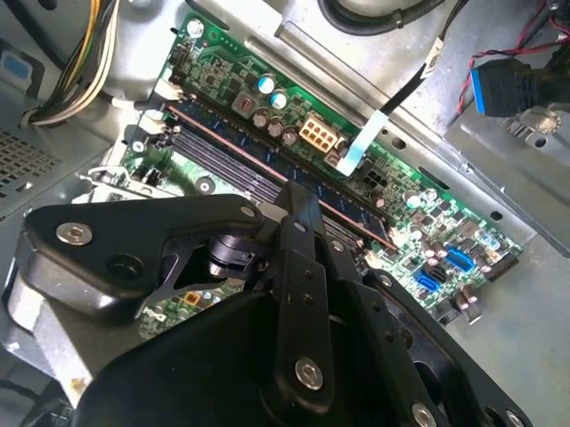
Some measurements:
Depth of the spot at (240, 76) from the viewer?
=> 0.182 m.
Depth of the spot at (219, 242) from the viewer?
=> 0.106 m.
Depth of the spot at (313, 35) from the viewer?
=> 0.184 m.
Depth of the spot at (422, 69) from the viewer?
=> 0.178 m.
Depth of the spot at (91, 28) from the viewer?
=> 0.174 m.
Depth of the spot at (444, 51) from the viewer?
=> 0.185 m.
